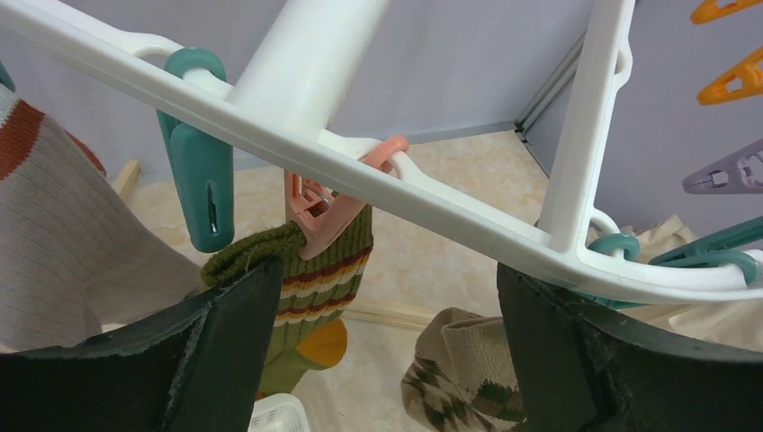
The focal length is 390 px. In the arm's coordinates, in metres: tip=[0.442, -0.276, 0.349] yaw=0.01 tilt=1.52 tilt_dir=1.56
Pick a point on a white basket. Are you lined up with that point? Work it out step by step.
White basket: pixel (273, 411)
Where the gripper would land if lowered vertically: (297, 416)
Offset right in the picture ≈ -0.026 m
Offset up in the picture ≈ -0.009 m
Picture right, in the arm's axes = (cos(yaw), sin(yaw)) = (cos(0.01), sin(0.01)) = (1.000, 0.010)
Picture up, in the arm's axes = (-sin(yaw), cos(yaw)) = (-0.010, 1.000)
Move = offset right × picture right + offset up × picture up = -0.026 × (1.000, 0.010) + (-0.009) × (-0.010, 1.000) = (-0.026, -0.009) m
Target = tip + move = (0.442, -0.276) + (-0.026, -0.009) = (0.416, -0.285) m
Distance to move = √((-0.026)² + (-0.009)²) = 0.028 m
Lined up (within 0.02 m)? 0.028 ≥ 0.02, so no
